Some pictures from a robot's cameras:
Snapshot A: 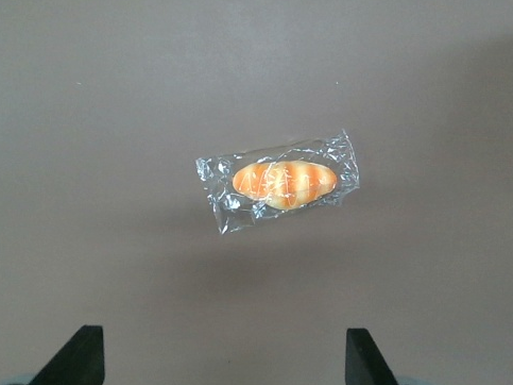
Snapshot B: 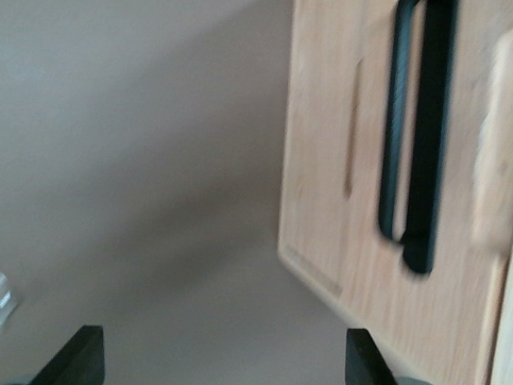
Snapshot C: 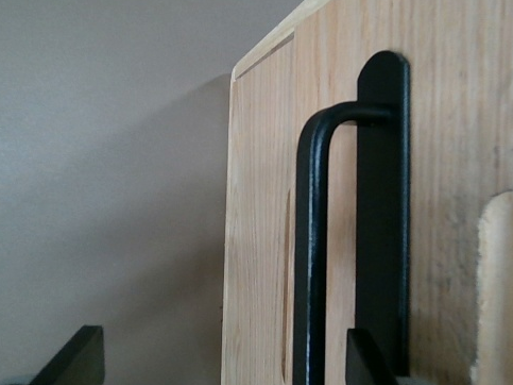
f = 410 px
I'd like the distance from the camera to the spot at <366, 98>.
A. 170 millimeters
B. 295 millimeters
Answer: A. 170 millimeters
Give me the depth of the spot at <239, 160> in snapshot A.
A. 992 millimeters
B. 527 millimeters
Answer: B. 527 millimeters
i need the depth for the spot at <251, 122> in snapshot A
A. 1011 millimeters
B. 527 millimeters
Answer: B. 527 millimeters
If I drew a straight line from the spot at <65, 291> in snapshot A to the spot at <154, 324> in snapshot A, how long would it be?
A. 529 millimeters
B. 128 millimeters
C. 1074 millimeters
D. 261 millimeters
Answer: B. 128 millimeters
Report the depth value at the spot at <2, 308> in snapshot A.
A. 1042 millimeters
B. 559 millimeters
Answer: B. 559 millimeters
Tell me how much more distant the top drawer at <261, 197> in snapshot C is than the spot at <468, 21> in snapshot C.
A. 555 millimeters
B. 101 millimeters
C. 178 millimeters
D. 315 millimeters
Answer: C. 178 millimeters
